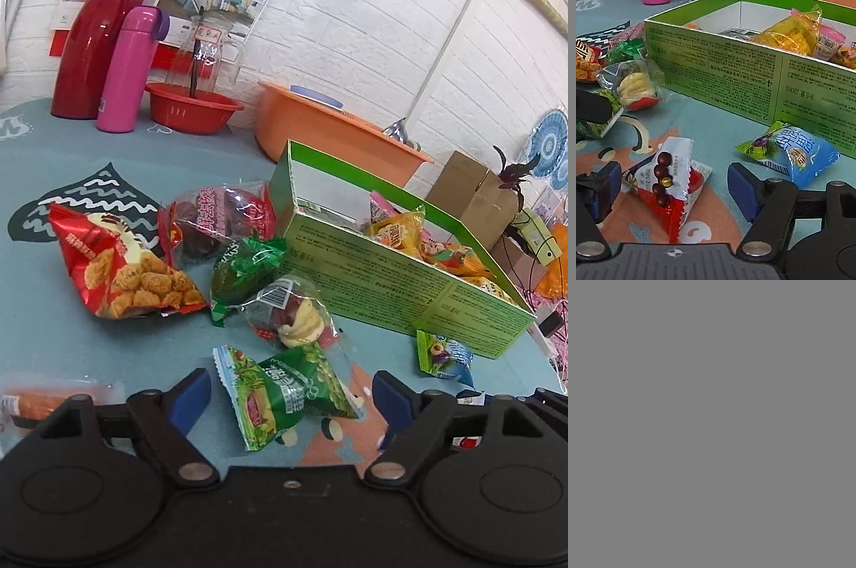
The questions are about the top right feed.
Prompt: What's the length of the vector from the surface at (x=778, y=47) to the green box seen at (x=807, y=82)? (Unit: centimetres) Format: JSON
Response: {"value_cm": 6.0}

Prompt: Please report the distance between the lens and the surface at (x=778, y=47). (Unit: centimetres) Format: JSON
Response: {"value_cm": 23.4}

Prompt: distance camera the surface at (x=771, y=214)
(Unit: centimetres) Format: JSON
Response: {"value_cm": 7.7}

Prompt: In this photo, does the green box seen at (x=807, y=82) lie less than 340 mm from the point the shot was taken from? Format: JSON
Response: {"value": true}

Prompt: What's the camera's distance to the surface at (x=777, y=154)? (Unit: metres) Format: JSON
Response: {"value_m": 0.186}

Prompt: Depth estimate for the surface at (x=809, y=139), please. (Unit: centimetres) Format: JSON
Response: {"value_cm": 18.3}

